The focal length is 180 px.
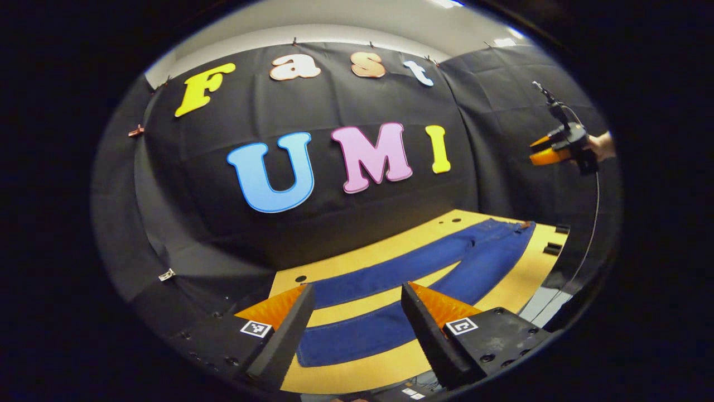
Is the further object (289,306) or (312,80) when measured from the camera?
(312,80)

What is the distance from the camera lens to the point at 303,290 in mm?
115

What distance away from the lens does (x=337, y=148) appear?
1.999ft

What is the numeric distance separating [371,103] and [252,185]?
0.578 m

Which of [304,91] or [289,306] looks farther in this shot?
[304,91]

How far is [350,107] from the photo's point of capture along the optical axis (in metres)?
0.605

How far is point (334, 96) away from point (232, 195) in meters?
0.546

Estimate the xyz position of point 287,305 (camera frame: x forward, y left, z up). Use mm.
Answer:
(91, 44, -73)

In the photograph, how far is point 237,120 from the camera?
43.9 centimetres

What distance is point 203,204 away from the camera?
1.467 feet

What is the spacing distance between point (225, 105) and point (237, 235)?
528 mm

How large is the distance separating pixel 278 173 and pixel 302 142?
0.146m

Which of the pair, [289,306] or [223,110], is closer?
[289,306]

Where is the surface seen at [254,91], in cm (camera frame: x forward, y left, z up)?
(43.2, 36.0, 45.2)

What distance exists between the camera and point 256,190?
0.522 m

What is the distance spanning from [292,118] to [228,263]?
2.081 ft

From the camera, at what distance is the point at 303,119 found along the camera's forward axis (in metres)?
0.535

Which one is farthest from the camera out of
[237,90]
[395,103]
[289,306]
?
[395,103]

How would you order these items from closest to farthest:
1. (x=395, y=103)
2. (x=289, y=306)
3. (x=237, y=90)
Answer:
(x=289, y=306)
(x=237, y=90)
(x=395, y=103)

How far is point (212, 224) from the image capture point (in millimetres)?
470

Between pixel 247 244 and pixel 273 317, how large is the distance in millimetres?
581

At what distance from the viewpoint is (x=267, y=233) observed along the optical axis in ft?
1.841

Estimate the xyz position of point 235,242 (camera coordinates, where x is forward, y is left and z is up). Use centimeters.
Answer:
(51.4, 42.7, -15.3)
